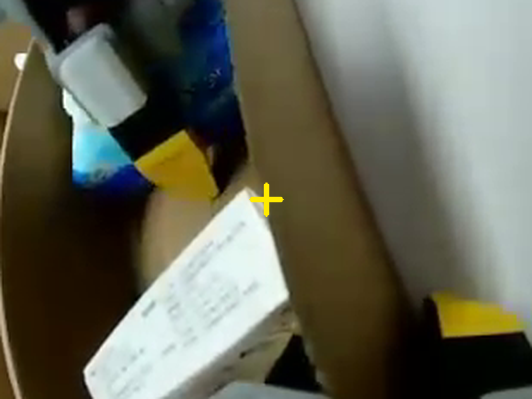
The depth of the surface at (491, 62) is 119 mm.
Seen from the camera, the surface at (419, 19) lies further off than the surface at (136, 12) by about 30 mm.
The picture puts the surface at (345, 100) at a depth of 154 mm.
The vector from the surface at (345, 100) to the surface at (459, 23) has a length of 63 mm.
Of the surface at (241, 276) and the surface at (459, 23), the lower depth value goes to the surface at (241, 276).
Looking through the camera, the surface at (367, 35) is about 155 mm away.
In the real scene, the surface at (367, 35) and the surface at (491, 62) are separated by 61 mm, point to point.
